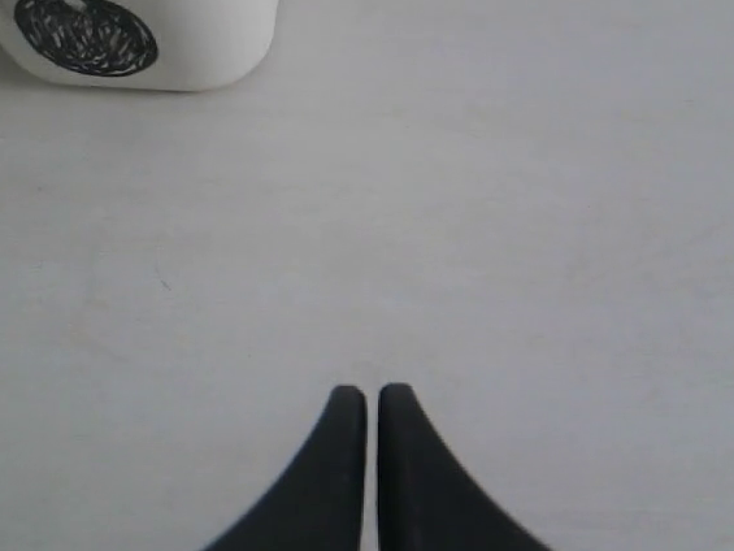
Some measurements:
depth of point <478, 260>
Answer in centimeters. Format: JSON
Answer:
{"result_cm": 33.4}
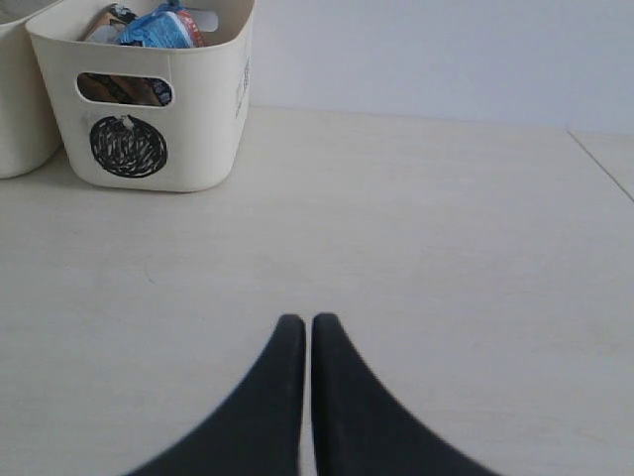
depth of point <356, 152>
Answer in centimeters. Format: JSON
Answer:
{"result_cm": 57.6}
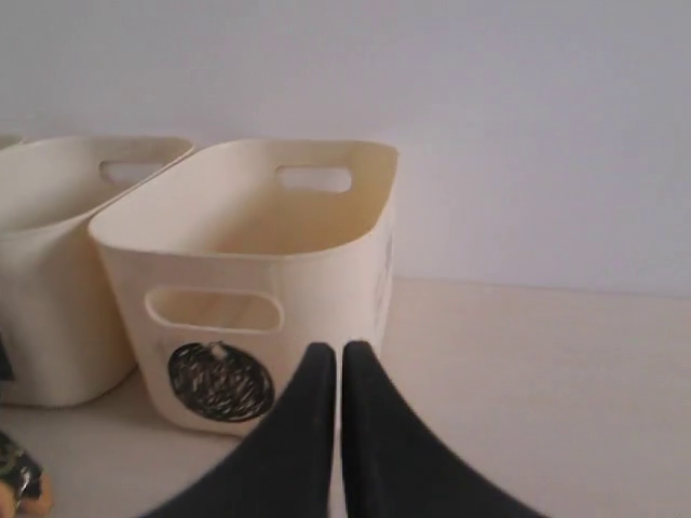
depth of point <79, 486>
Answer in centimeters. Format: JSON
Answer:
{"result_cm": 31.9}
